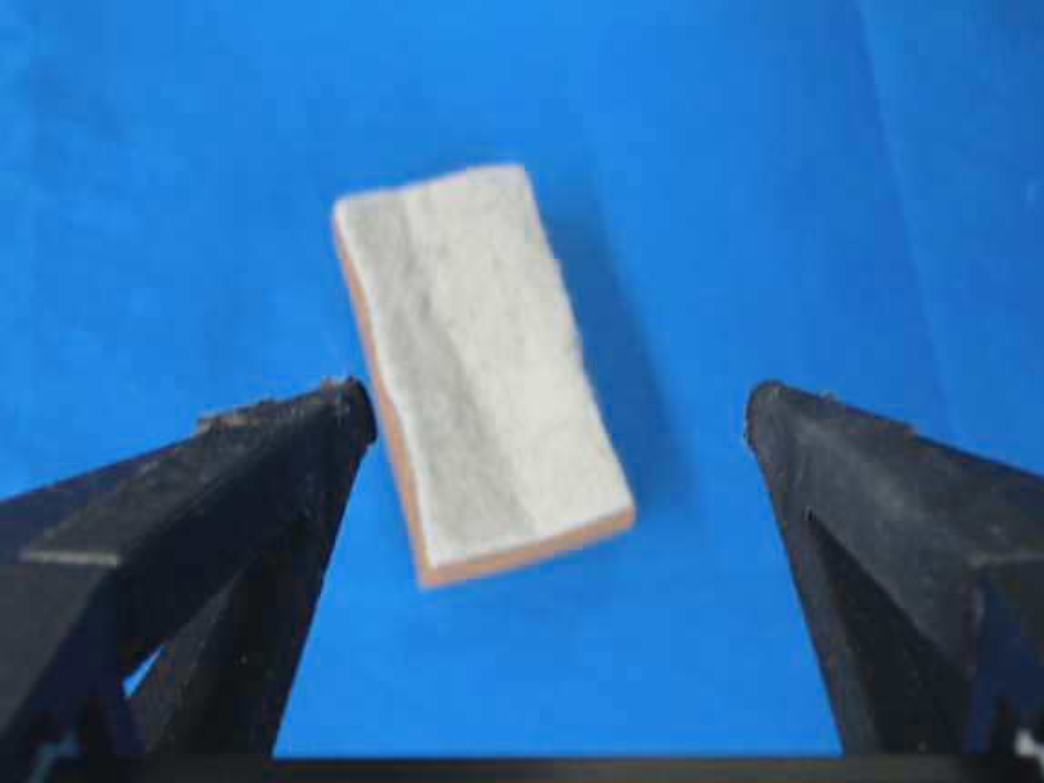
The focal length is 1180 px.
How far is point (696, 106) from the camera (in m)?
0.385
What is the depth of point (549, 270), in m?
0.334
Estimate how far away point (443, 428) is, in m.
0.311
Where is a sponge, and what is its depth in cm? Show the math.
Location: (507, 472)
Edge pixels: (436, 180), (530, 560)
Size in the image = sqrt((530 - 436)^2 + (560 - 180)^2) = 391 px
Actual size ≈ 11.0 cm
Distance from the camera = focal length * actual size / size in the image = 1180 * 11.0 / 391 = 33.2 cm
